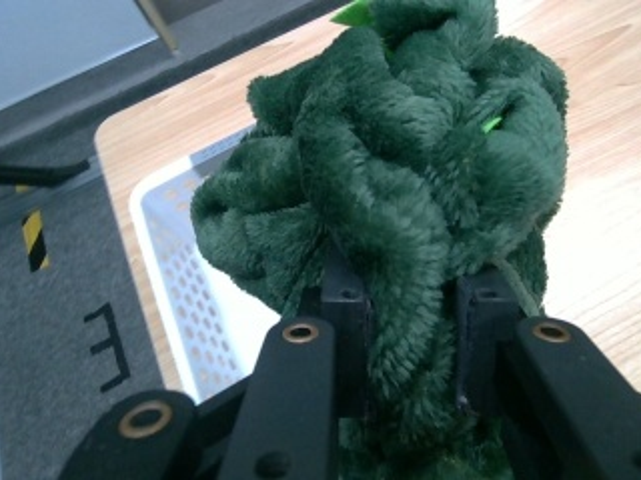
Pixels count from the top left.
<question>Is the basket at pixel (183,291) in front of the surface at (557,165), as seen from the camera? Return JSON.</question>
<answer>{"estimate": false}</answer>
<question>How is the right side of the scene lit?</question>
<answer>Brightly, with some glare.</answer>
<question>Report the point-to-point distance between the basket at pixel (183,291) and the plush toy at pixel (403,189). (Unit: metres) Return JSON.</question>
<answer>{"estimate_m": 0.234}</answer>
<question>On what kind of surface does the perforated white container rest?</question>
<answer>A light wood-grain tabletop.</answer>
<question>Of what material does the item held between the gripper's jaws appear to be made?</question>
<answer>It appears to be made of soft, fuzzy plush fabric.</answer>
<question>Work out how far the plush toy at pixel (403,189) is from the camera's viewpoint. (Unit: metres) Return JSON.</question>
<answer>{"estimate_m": 0.078}</answer>
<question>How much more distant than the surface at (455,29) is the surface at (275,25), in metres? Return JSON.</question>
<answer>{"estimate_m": 1.246}</answer>
